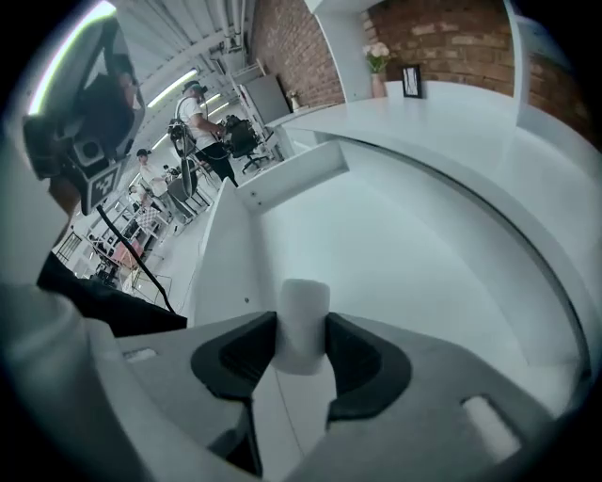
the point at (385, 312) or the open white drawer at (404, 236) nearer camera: the point at (385, 312)
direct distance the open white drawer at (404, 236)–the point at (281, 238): 8 inches
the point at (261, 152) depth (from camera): 130 inches
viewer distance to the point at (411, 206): 7 inches
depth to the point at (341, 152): 12 inches
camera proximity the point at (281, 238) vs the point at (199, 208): the point at (281, 238)
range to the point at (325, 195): 12 inches
